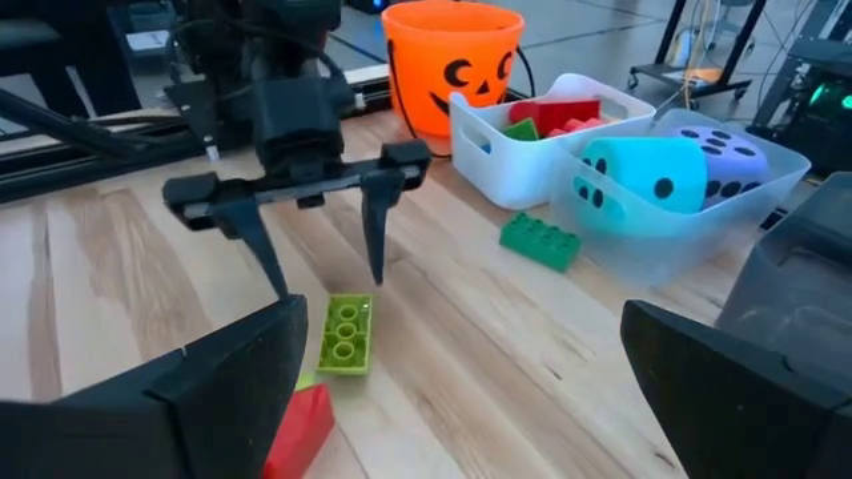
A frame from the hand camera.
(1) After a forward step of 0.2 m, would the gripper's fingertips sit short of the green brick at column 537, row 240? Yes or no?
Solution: yes
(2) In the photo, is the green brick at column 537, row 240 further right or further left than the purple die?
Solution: left
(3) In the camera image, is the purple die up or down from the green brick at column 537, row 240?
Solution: up
